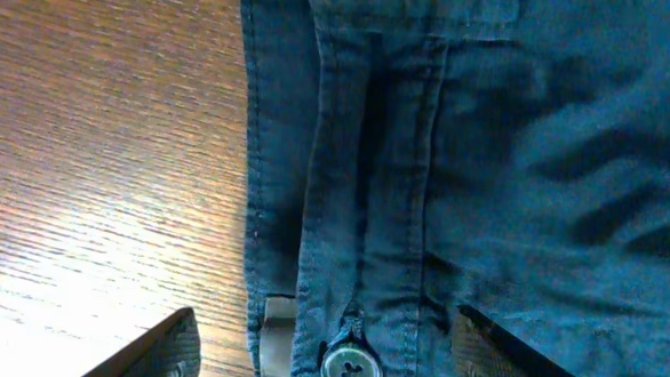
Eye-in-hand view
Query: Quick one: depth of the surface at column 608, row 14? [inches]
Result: roughly 3.4 in
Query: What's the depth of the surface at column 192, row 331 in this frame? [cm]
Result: roughly 9.1 cm
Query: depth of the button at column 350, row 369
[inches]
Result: roughly 4.4 in
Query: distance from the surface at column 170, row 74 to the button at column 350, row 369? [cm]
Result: roughly 10.0 cm
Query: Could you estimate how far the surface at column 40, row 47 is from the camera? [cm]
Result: roughly 9.9 cm
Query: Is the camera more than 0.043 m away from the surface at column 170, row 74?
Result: yes
